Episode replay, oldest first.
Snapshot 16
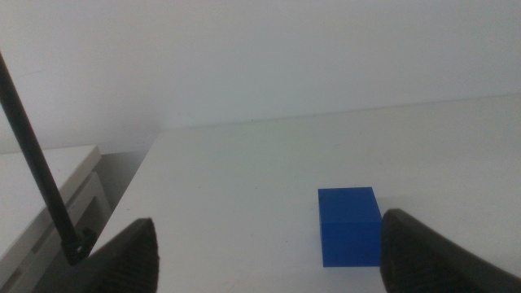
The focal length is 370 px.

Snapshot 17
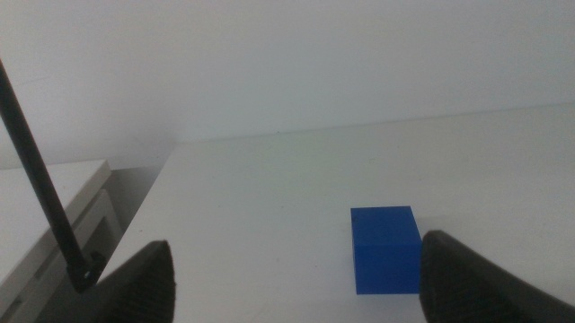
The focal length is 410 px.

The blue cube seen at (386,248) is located 8in from the end effector's fingertips.
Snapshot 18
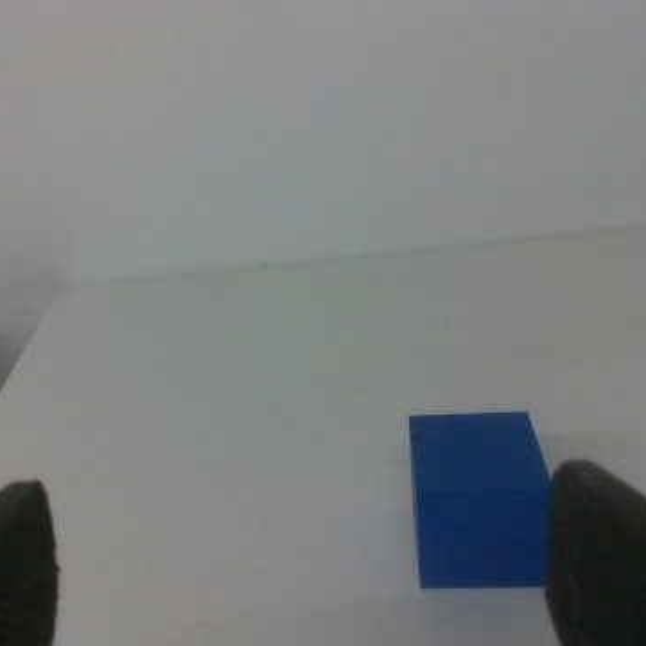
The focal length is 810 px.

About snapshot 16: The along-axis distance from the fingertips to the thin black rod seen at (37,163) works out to 11in.
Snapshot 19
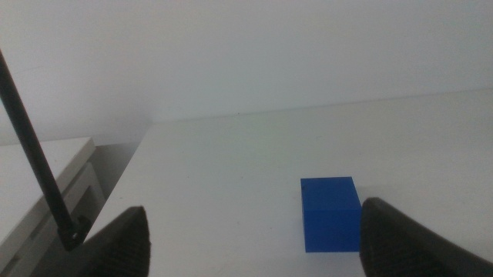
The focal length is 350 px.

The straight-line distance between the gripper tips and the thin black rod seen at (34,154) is 16in.
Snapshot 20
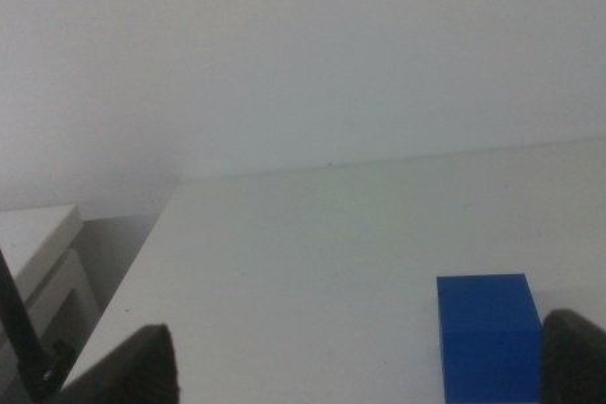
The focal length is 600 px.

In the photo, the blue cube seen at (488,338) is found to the right of the gripper.
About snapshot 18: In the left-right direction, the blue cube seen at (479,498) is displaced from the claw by 3in to the right.
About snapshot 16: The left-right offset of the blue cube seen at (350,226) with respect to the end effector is 3in to the right.
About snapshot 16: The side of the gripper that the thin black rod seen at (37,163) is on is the left.
